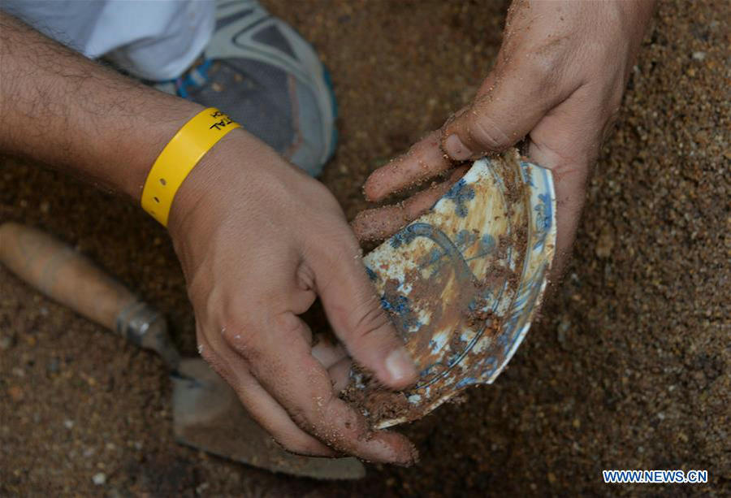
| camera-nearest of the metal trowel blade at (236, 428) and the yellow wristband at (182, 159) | yellow wristband |
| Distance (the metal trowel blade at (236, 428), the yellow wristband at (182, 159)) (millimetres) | 227 |
